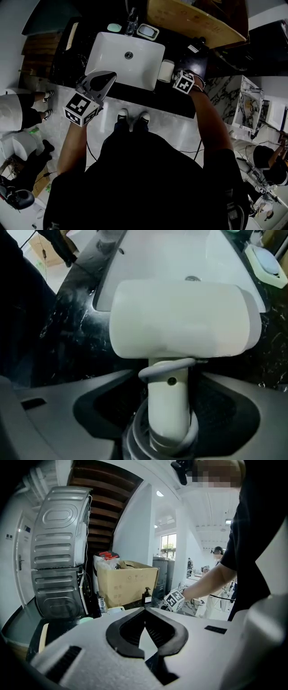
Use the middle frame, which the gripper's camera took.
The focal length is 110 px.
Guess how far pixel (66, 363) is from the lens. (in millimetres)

150 mm

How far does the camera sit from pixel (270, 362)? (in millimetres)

104 mm

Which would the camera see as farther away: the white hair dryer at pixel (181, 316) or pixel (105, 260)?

pixel (105, 260)

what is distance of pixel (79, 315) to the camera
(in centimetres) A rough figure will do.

17 cm

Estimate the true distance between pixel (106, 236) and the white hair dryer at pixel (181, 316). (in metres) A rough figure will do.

0.33 m

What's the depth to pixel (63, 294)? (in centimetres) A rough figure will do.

18 cm

